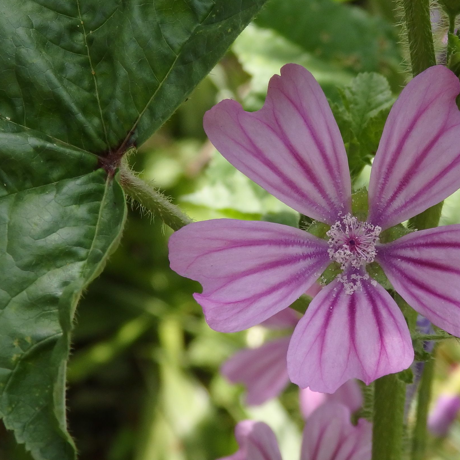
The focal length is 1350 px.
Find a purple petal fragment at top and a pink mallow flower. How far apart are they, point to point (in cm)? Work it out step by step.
Purple petal fragment at top: at (429, 149), depth ≈ 14.5 cm
Pink mallow flower: at (350, 240), depth ≈ 15.2 cm
Offset across the image ≈ 1.3 cm
Depth offset = 15.2 - 14.5 = 0.7 cm
Total distance = √(offset across the image² + depth offset²) = √(1.3² + 0.7²) = 1.5 cm
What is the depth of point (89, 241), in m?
0.148
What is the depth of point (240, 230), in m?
0.145
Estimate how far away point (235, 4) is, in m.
0.148
